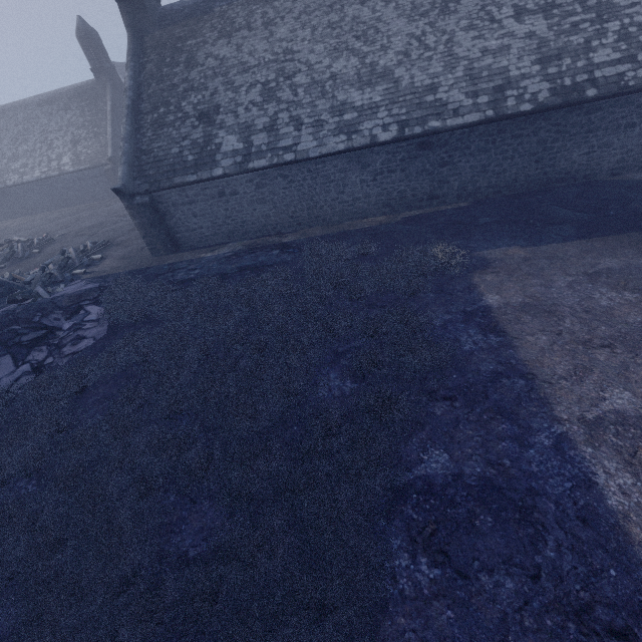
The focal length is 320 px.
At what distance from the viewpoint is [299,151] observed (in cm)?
1251

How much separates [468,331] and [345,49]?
1253cm

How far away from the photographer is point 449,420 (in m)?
5.70

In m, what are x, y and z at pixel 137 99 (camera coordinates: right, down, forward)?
(-8.22, -9.93, 14.41)

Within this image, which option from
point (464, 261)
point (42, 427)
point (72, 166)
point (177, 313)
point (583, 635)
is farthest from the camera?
point (72, 166)

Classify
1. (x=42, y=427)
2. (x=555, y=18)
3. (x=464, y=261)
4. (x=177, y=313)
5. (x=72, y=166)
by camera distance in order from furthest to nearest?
1. (x=72, y=166)
2. (x=555, y=18)
3. (x=177, y=313)
4. (x=464, y=261)
5. (x=42, y=427)

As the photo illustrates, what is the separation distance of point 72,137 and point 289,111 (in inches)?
1128

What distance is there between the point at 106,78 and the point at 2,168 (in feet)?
43.7

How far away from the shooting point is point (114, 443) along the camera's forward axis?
6336 mm

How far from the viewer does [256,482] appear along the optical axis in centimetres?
529

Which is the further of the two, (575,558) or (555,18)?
(555,18)

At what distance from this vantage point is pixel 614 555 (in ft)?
12.8

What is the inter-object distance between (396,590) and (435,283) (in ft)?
23.4

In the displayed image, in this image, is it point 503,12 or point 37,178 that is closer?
point 503,12

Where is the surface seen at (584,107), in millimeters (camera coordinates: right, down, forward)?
(9088, -7357, 11078)

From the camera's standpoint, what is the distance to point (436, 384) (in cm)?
620

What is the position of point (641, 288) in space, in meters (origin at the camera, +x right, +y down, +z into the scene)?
(7.33, -0.75, 7.34)

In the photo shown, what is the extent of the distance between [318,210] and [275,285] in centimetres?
552

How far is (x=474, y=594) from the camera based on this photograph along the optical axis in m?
3.87

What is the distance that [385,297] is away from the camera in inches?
356

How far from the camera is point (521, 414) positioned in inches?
218

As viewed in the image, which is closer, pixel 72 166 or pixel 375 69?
pixel 375 69

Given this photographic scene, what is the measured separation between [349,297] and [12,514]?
8.34 metres
